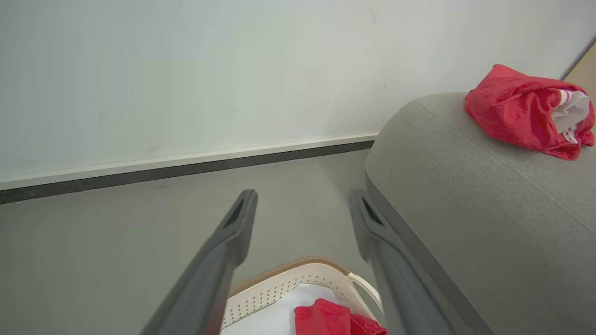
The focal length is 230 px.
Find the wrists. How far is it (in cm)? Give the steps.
Pixel: (526, 111)
Edges: (522, 147), (541, 77)
Span in pixels = √((541 - 522)² + (147 - 77)²) = 73 px
Physical span ≈ 11.4 cm
Depth = focal length × physical span / span in pixels = 230 × 11.4 / 73 = 35.9 cm
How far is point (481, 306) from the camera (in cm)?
39.5
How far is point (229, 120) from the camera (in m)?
0.597
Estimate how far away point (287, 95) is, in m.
0.611
